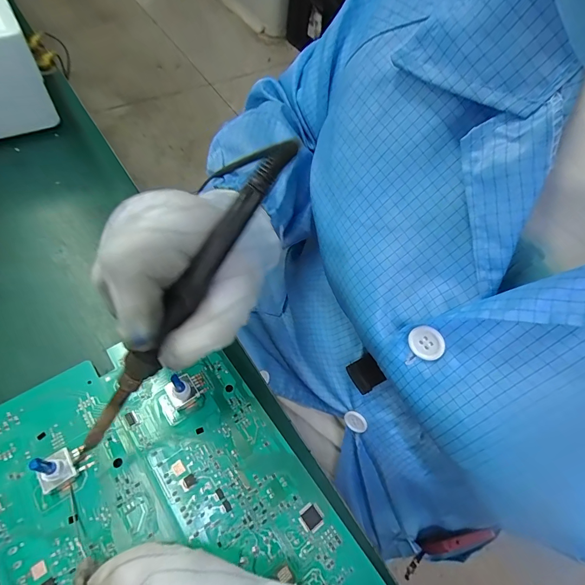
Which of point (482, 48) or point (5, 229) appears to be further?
point (5, 229)

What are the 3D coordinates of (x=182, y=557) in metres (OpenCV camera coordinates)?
(-0.050, 0.119, 0.155)

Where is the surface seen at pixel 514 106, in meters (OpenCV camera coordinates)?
(0.101, -0.085, 0.157)

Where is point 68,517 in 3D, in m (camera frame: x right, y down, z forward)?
(-0.130, 0.131, 0.201)

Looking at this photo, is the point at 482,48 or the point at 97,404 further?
the point at 97,404

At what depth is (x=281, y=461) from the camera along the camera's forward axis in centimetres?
22.7

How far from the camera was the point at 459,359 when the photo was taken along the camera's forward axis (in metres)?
0.181

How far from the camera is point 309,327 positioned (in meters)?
0.319

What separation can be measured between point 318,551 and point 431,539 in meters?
0.243

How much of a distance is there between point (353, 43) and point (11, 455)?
0.362m

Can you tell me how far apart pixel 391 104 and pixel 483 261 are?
0.100 meters

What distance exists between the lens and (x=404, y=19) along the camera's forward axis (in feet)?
0.615

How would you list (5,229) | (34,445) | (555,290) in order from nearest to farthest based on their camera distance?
(555,290) → (34,445) → (5,229)

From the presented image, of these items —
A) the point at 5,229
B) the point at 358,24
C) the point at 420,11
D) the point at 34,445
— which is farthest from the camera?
the point at 5,229

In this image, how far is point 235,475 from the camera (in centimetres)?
22.0

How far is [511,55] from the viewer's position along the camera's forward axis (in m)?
0.152

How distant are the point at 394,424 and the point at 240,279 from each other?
0.582 feet

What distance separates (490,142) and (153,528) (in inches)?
10.88

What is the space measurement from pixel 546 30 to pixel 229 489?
0.932 ft

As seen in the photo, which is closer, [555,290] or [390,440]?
[555,290]

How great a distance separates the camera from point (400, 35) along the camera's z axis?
189 mm

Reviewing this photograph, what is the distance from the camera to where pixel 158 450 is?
8.82 inches

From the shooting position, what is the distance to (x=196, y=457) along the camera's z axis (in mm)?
224
